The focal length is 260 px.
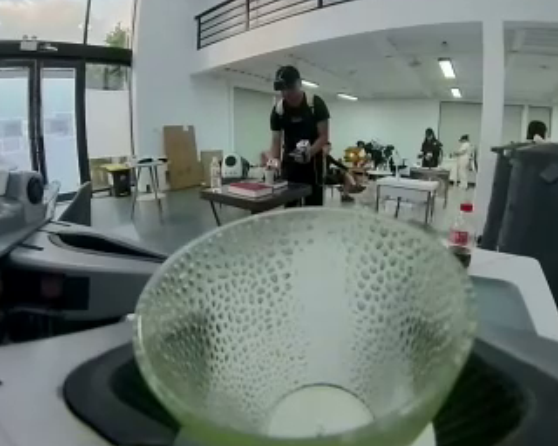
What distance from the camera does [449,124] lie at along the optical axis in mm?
5202

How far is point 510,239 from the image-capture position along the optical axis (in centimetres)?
110.6

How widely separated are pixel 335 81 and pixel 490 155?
415.0cm

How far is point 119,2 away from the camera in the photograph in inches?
142.88

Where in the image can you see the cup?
[306, 344]

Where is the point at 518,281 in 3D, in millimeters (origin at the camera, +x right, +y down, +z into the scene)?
(532, 149, 455)

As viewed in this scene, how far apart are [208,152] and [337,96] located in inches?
143.50

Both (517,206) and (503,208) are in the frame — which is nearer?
(517,206)

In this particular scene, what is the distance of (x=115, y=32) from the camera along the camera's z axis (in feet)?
12.54

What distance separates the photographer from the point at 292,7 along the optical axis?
3.24m

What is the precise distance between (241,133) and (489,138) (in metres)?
5.41

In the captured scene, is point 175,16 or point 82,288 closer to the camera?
point 82,288

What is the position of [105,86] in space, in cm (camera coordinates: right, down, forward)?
(-328.6, -242.4, 407.6)

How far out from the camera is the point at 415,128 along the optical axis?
537.1cm

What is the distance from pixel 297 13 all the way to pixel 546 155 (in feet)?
12.57

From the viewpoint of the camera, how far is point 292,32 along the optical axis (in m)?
3.26

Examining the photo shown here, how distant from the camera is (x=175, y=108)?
4.96 m

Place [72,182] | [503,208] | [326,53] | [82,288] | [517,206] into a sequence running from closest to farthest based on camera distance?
[82,288], [517,206], [503,208], [326,53], [72,182]
